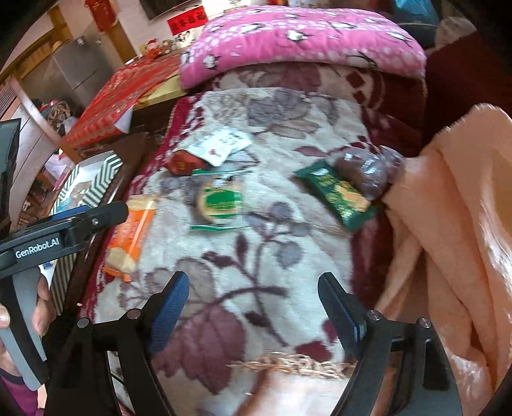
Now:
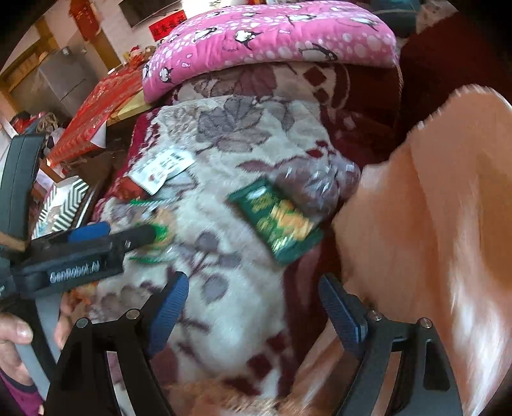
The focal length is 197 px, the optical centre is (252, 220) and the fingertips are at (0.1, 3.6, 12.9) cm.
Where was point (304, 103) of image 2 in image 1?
[347, 102]
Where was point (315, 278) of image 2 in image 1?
[375, 245]
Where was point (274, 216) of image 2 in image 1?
[338, 192]
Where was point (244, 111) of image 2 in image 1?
[294, 104]
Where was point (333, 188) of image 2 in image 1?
[382, 174]
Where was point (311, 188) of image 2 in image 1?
[366, 171]
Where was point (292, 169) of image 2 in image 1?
[350, 155]
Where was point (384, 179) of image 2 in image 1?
[424, 169]
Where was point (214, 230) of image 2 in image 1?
[286, 201]
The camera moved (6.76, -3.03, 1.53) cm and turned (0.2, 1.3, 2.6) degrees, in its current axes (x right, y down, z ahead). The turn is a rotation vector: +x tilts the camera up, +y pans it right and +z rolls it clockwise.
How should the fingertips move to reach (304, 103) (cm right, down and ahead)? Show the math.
In image 1: (347, 102)
Lens distortion: too large to triangulate
Estimated depth ≈ 24.9 cm
Right of the camera ≈ 7.8 cm
Down from the camera ≈ -17.5 cm
From the fingertips = (right, down, depth) − fingertips = (7.8, -17.5, 24.9) − (0.1, 3.6, 12.9) = (7.7, -21.1, 12.0) cm
Between the fingers? no
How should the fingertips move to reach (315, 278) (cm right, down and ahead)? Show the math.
In image 1: (375, 245)
Lens distortion: too large to triangulate
Estimated depth ≈ 16.0 cm
Right of the camera ≈ 5.4 cm
Down from the camera ≈ 5.0 cm
From the fingertips = (right, down, depth) − fingertips = (5.4, 5.0, 16.0) − (0.1, 3.6, 12.9) = (5.3, 1.4, 3.1) cm
Between the fingers? no
